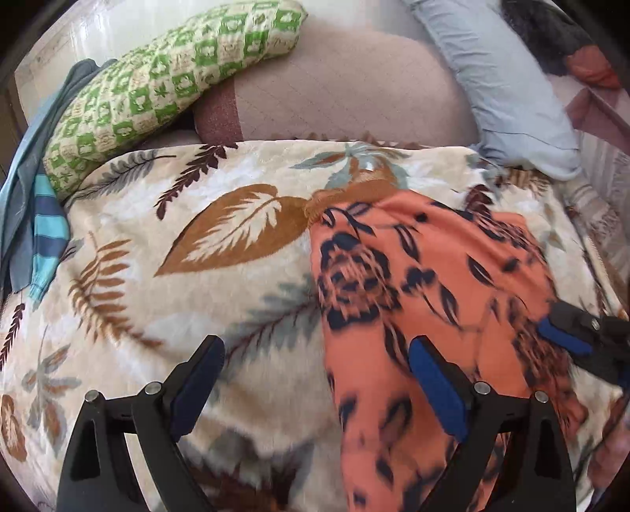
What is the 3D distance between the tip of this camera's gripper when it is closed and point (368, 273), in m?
0.055

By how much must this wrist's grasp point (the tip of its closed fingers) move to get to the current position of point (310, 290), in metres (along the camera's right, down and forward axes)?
(-0.003, -0.018, 0.072)

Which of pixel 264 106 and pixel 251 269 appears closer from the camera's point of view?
pixel 251 269

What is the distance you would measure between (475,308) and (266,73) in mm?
422

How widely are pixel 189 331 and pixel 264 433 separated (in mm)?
104

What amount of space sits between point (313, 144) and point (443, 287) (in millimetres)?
268

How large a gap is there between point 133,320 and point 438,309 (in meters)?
0.257

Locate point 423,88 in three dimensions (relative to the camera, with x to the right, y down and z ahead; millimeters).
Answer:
(197, -330, 311)

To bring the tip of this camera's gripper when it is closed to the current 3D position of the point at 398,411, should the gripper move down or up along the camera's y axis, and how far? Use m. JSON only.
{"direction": "down", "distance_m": 0.037}

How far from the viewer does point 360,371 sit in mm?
119

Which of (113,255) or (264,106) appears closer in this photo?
(113,255)

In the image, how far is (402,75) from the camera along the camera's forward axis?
0.301m

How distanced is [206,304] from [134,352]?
0.079 meters

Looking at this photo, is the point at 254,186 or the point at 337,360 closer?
the point at 337,360

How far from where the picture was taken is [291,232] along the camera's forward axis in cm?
23.5

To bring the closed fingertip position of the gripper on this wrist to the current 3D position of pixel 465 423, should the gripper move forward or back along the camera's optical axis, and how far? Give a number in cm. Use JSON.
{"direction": "back", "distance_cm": 7.7}

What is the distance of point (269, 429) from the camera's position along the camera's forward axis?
136 mm

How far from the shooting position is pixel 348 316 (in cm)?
13.7

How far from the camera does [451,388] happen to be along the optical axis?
0.067 metres

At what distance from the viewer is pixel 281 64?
282 millimetres

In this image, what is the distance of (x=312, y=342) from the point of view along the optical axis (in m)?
0.179

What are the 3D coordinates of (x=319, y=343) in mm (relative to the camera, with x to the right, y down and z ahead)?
(4, 55, 179)

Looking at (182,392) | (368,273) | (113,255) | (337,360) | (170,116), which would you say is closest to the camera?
(182,392)

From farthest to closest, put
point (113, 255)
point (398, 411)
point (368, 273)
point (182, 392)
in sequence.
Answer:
point (113, 255), point (368, 273), point (398, 411), point (182, 392)

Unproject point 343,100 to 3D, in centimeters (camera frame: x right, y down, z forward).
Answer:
(4.8, -28.4, 32.8)

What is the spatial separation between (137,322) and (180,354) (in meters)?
0.061

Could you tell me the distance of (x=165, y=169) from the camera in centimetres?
28.0
